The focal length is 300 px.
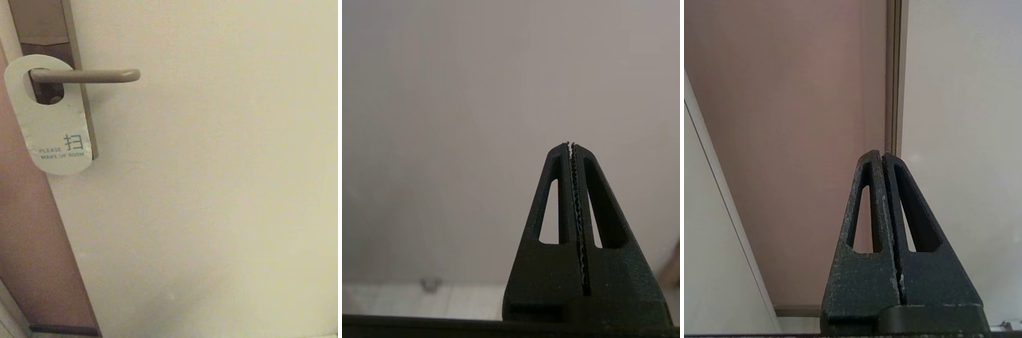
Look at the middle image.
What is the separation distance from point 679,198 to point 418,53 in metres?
0.530

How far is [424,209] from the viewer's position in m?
0.633

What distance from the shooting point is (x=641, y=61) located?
1.285ft

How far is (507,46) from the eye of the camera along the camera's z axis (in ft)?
1.293

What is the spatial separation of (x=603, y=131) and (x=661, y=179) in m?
0.167

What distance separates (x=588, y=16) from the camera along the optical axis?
14.18 inches

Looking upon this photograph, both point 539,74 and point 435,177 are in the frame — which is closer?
point 539,74

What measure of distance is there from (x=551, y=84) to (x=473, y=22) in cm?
13.0

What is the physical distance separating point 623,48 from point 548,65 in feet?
0.329

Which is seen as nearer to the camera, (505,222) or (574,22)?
(574,22)

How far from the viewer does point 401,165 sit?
550 mm

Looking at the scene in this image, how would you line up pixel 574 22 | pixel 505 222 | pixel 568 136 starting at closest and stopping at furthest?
pixel 574 22, pixel 568 136, pixel 505 222

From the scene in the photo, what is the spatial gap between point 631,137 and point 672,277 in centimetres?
51.2

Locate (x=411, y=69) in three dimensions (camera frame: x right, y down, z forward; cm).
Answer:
(-13.3, -13.5, 42.6)

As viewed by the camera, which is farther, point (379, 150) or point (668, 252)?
point (668, 252)

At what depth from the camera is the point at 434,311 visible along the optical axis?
2.650 feet

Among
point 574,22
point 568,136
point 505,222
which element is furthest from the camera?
point 505,222

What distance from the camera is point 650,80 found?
40.9 cm

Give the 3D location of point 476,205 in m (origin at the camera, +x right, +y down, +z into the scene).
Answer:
(-0.067, 0.072, 0.614)

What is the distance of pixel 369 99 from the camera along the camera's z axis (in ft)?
1.517

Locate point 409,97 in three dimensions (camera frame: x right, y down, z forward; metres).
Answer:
(-0.146, -0.105, 0.455)

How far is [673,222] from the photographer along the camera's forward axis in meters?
0.627

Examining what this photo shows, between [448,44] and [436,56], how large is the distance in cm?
2.4
